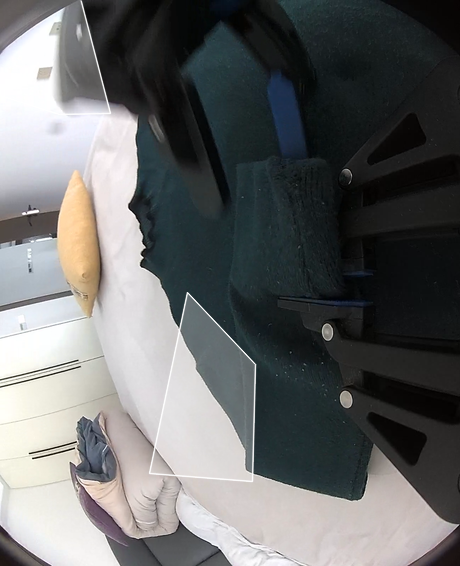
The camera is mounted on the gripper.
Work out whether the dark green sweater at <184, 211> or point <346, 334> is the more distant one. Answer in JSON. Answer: {"answer": "dark green sweater at <184, 211>"}
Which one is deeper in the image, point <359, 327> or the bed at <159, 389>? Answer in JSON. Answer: {"answer": "bed at <159, 389>"}
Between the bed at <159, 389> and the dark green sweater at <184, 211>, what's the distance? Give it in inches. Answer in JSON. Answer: {"answer_in": 16.2}
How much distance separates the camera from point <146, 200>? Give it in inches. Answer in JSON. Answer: {"answer_in": 11.9}
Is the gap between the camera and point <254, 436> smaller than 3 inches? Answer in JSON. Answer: {"answer": false}
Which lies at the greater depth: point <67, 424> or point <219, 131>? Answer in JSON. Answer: {"answer": "point <67, 424>"}
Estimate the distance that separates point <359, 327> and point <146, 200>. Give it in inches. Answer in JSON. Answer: {"answer_in": 12.8}
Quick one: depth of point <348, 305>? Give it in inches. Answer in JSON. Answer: {"answer_in": 2.9}
